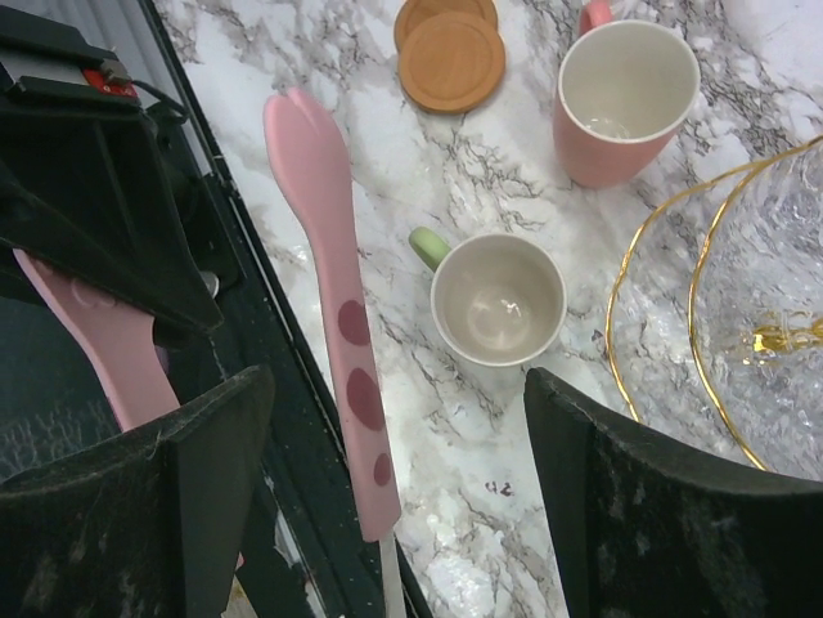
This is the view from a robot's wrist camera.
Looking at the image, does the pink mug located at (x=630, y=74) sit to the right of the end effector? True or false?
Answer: True
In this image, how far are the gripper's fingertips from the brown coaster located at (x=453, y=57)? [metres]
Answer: 0.360 metres
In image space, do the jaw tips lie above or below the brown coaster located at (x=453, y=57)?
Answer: Below
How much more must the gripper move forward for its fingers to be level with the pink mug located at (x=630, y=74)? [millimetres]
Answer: 265 millimetres
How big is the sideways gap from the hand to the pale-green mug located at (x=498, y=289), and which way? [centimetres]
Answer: 7.1 centimetres right
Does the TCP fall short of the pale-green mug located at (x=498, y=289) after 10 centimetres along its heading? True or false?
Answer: True
